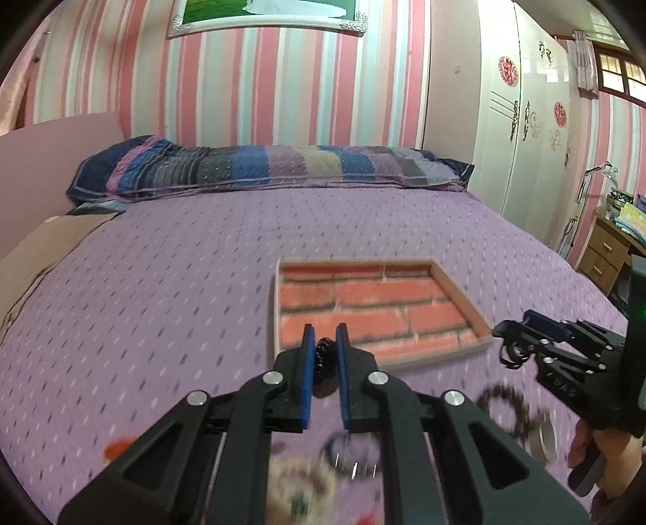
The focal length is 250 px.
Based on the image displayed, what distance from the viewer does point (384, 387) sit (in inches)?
2.61

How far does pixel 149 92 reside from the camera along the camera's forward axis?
3.551ft

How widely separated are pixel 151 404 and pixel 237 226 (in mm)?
525

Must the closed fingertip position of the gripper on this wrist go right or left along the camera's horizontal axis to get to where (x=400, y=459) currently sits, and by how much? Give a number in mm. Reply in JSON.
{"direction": "right", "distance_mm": 17}

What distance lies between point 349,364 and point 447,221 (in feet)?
2.897

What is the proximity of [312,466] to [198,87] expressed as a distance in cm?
188.3

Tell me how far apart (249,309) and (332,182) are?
824 millimetres

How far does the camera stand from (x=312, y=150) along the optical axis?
1.182 m

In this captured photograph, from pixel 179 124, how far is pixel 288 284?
5.188 ft

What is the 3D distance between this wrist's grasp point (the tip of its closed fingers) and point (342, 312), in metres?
0.274

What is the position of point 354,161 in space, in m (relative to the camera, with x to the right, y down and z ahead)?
(0.147, -0.489, 1.105)

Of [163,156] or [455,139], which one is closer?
[163,156]

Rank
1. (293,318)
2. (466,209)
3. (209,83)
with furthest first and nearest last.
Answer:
(209,83), (466,209), (293,318)

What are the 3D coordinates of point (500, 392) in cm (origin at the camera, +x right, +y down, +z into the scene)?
(24.9, 18.0, 25.0)

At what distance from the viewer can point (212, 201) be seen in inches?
34.31

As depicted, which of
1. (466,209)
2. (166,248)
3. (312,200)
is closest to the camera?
(166,248)

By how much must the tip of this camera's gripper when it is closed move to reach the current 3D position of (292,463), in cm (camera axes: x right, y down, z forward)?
(-3.1, 16.6, 6.1)

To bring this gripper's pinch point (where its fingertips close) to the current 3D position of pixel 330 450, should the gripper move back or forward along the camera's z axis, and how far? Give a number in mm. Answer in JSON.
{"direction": "forward", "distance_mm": 76}

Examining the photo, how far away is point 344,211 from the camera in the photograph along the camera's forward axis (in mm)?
826

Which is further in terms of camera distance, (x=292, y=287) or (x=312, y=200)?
(x=312, y=200)

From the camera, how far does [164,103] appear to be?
1169mm

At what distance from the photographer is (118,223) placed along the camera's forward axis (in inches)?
26.21

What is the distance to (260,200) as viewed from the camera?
2.877ft

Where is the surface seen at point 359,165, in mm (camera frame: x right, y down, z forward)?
(170, -471, 1106)

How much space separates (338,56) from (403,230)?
1.426 metres

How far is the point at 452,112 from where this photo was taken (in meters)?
1.254
